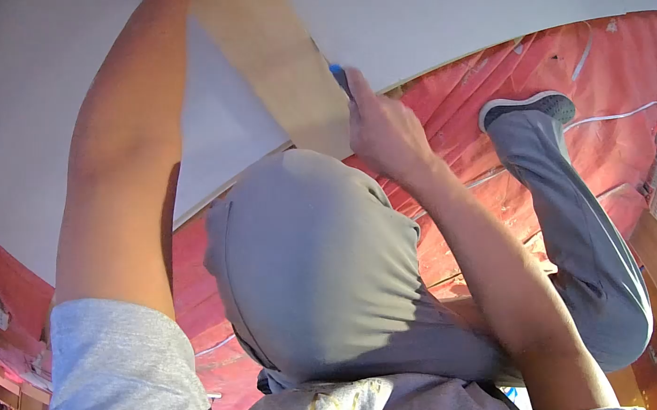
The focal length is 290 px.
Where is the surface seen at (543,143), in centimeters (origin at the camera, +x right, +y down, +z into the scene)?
(36.6, -11.8, 39.2)

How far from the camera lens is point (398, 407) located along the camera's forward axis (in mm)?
192

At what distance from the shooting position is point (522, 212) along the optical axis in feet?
2.454

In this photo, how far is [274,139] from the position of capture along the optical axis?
505 millimetres

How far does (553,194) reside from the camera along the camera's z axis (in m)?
0.366

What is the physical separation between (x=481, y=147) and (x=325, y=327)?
562 mm

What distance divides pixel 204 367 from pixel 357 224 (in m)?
1.437

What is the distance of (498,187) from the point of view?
2.169ft

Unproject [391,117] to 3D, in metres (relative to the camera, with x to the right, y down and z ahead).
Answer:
(0.070, -0.101, 0.315)

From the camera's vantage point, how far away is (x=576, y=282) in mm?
296

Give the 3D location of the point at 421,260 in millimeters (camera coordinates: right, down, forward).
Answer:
(306, 178, 904)

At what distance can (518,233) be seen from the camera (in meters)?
0.798

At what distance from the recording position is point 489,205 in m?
0.700

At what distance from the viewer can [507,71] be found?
44.5 centimetres

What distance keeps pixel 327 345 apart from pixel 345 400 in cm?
4.5
